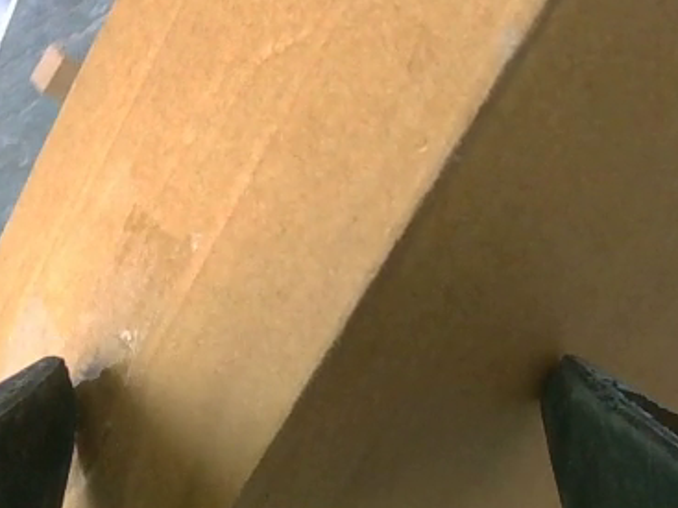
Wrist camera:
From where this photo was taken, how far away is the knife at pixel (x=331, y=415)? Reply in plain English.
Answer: I don't see any knife in this image.
From this vantage point, how far off is pixel (x=411, y=229)? Reply in plain English.
Answer: It's about 10.7 cm away.
Point to the express box, then give the depth in centimetres.
Answer: (x=372, y=115), 11.5 cm
I need to know if pixel (x=82, y=324) is closer than 25 cm to the camera. Return a boolean.
Answer: True
